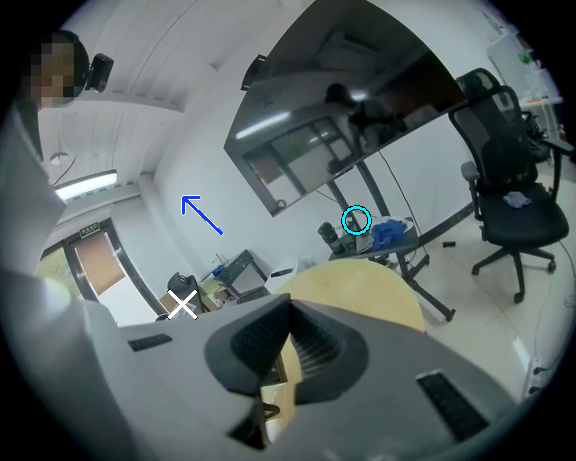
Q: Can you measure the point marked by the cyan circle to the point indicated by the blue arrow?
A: approx. 1.945 metres
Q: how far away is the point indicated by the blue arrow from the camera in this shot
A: approx. 1.460 metres
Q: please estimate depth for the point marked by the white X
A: approx. 0.217 metres
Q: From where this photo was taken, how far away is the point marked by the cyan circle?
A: approx. 0.758 metres
